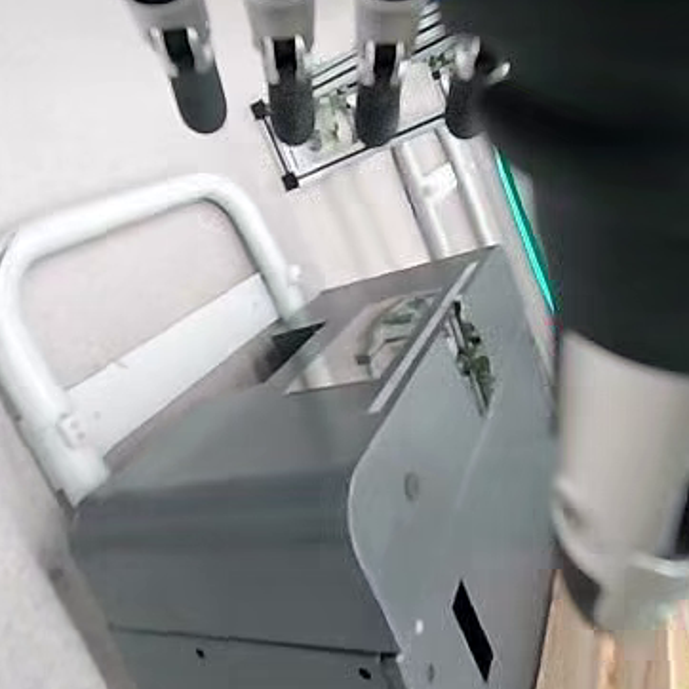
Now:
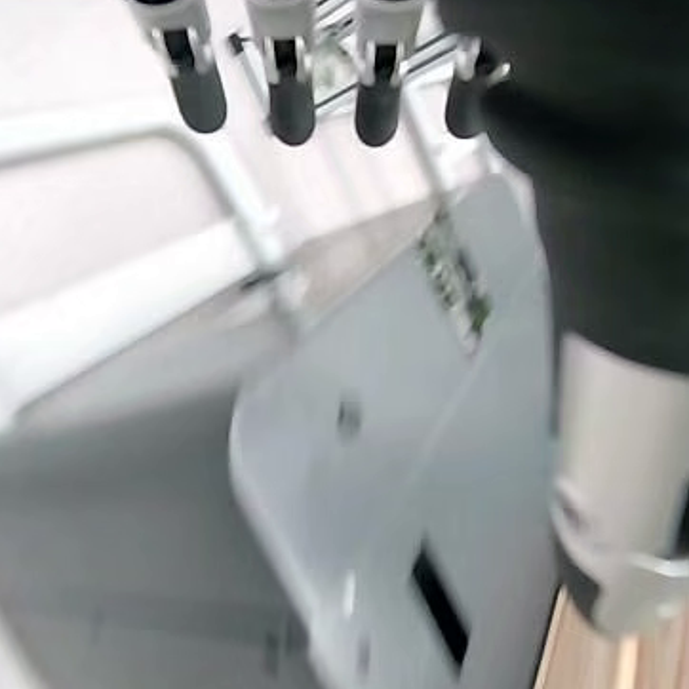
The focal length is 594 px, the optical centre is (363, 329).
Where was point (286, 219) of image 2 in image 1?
[304, 274]
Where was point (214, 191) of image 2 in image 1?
[244, 250]
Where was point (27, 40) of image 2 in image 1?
[96, 134]
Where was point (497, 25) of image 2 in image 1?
on the gripper
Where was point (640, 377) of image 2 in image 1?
on the gripper
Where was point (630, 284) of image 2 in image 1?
on the gripper
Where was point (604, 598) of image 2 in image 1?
on the gripper
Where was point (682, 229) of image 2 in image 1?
on the gripper
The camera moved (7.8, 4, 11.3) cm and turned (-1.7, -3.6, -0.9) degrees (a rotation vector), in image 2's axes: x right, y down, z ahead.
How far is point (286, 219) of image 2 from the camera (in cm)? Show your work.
In image 1: (304, 274)
Lens distortion: small
Without the rotation = (304, 274) rotated by (1.7, 3.6, 0.9) degrees = (342, 256)
Parallax in x = 342 - 286 = 56 px
Pixels from centre = 342 - 363 = -21 px
Depth = (focal length × move right - pixels from centre × move ahead) / parallax = (594 × 7.8 - (-21) × 11.3) / 56 = (4633.2 - (-237.3)) / 56 = 4870.5 / 56 = 87.0 cm
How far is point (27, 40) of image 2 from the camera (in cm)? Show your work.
In image 1: (96, 134)
Lens distortion: small
Without the rotation = (96, 134) rotated by (1.7, 3.6, 0.9) degrees = (140, 116)
Parallax in x = 140 - 27 = 113 px
Pixels from centre = 140 - 363 = -223 px
Depth = (focal length × move right - pixels from centre × move ahead) / parallax = (594 × 7.8 - (-223) × 11.3) / 113 = (4633.2 - (-2519.9)) / 113 = 7153.1 / 113 = 63.3 cm
